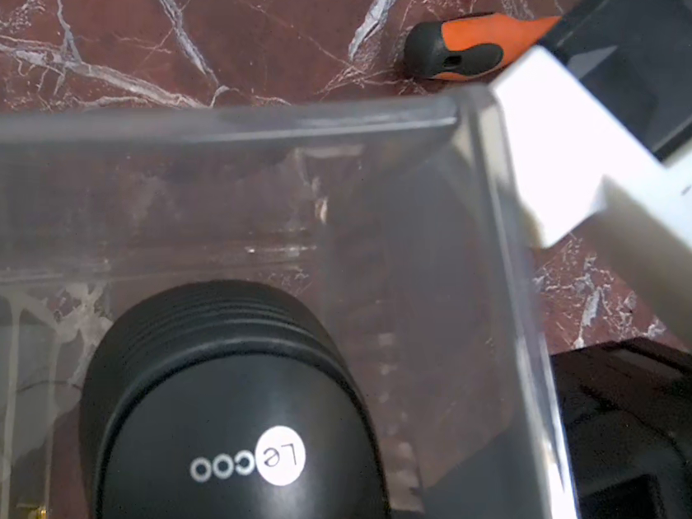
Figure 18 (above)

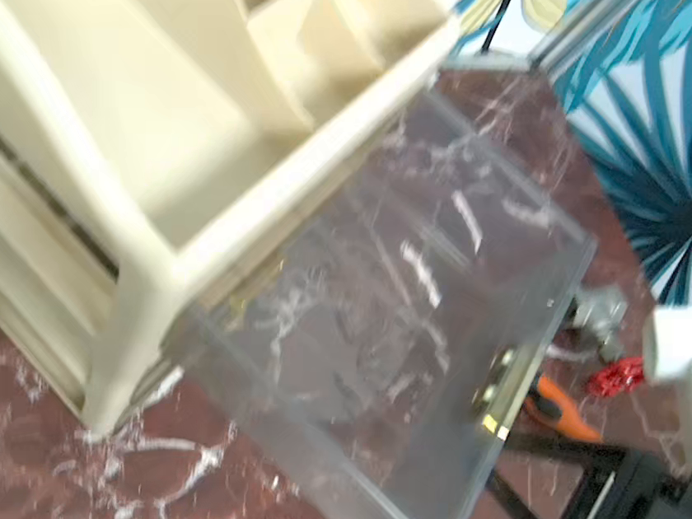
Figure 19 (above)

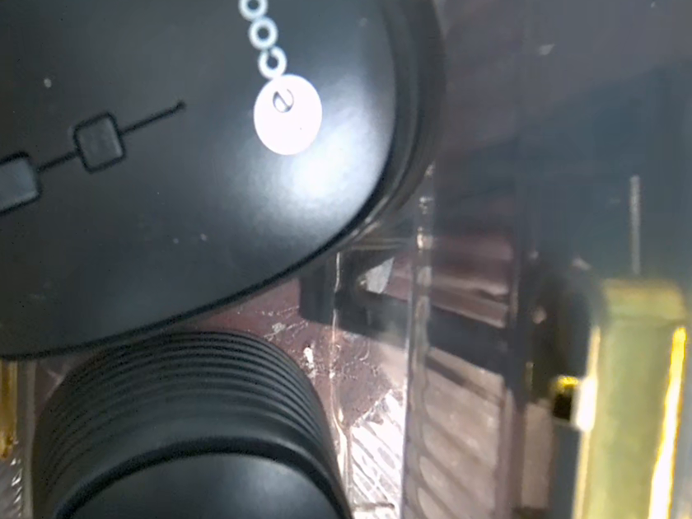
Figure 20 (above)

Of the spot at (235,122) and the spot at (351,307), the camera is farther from the spot at (351,307).
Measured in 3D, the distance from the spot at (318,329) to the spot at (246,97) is 13 cm.
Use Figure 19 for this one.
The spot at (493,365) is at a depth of 30 cm.
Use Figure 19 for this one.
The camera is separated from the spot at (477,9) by 75 cm.
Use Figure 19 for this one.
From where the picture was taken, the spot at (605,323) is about 61 cm away.
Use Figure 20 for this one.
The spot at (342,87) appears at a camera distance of 9 cm.
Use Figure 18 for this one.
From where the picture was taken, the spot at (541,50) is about 12 cm away.
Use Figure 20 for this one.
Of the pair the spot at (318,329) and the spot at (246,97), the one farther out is the spot at (318,329).
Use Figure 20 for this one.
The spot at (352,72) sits 9 cm from the camera.
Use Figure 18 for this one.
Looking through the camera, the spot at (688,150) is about 12 cm away.
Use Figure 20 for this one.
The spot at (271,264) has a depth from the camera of 9 cm.
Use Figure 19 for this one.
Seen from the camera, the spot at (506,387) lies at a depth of 28 cm.
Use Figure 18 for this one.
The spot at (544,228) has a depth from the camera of 12 cm.
